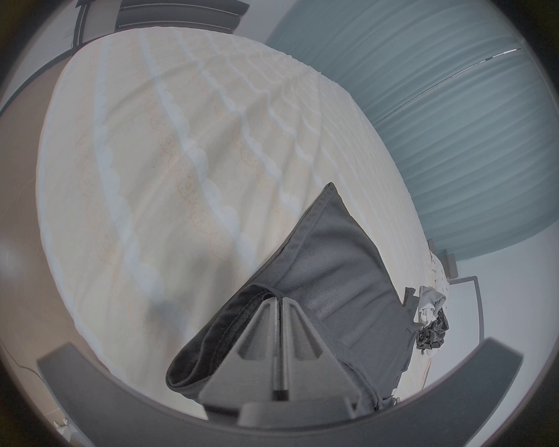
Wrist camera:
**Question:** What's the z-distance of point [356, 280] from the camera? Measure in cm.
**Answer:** 20 centimetres.

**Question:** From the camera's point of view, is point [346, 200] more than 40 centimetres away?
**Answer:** Nope.

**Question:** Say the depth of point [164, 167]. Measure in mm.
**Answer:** I'd say 103 millimetres.

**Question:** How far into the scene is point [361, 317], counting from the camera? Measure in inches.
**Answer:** Close to 7 inches.

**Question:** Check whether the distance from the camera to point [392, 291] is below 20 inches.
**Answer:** Yep.

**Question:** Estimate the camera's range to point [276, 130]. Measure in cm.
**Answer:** It's 20 centimetres away.

